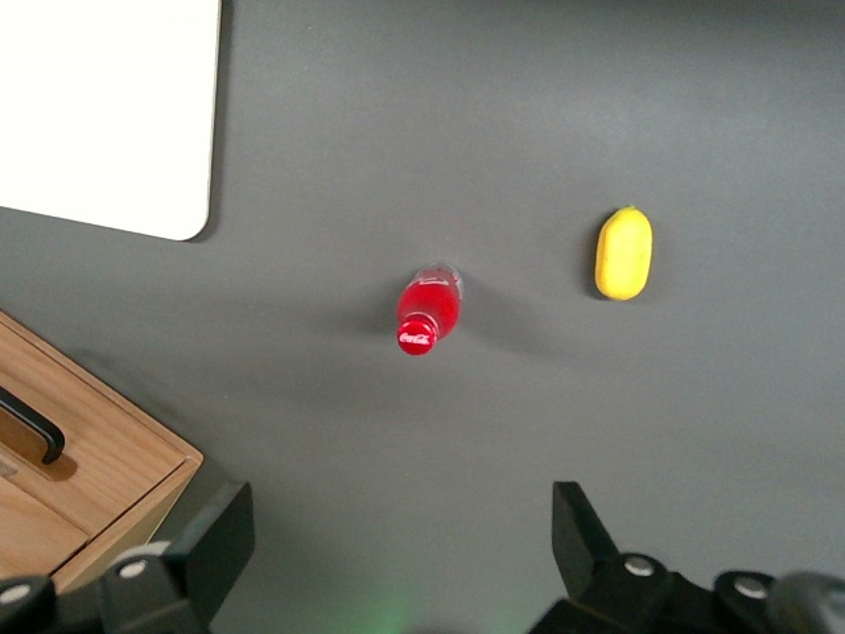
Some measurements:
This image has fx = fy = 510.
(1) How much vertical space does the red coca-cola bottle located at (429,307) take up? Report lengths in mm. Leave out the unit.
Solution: 184
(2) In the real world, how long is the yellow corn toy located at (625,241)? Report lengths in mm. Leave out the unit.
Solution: 84
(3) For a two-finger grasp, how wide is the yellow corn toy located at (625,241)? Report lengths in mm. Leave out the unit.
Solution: 46
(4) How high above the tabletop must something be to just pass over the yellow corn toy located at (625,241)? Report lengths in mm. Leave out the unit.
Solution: 49
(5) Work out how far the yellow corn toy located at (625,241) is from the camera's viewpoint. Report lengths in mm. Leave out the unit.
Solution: 454
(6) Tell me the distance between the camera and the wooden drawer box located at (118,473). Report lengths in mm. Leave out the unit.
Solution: 509
